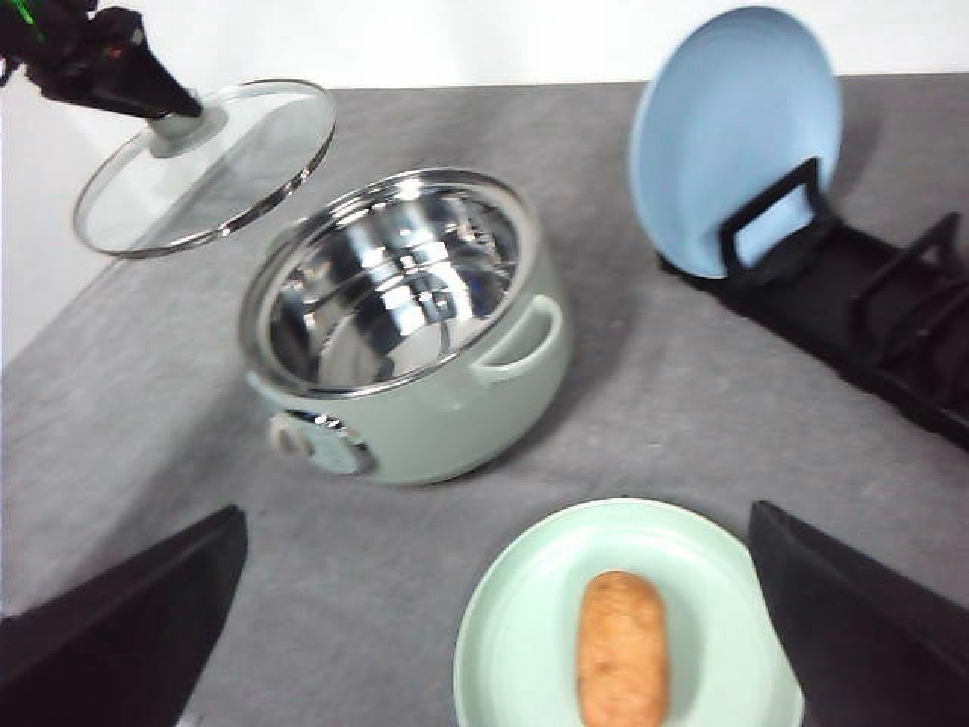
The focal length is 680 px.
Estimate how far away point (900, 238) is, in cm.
55.9
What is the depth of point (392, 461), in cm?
48.5
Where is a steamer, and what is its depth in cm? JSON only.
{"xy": [406, 324], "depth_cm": 61.2}
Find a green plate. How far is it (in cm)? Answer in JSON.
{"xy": [515, 608], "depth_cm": 45.0}
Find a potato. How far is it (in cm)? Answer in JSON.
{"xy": [621, 647], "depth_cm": 37.3}
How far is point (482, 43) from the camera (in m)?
0.877
